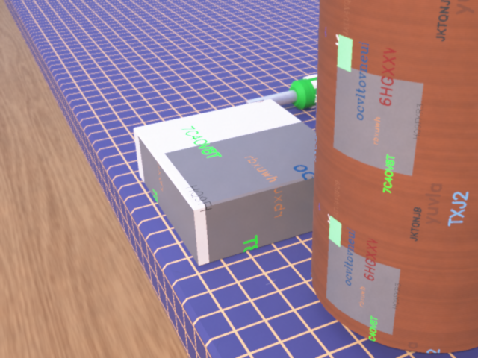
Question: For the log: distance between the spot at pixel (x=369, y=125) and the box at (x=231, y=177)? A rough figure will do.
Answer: 93 mm

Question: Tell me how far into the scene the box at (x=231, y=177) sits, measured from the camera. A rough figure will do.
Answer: 242 mm

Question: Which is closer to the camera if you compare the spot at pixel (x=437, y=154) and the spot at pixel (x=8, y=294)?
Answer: the spot at pixel (x=437, y=154)

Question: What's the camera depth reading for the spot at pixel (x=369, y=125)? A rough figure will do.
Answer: 158 mm

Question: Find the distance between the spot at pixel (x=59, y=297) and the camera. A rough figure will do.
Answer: 1311 mm

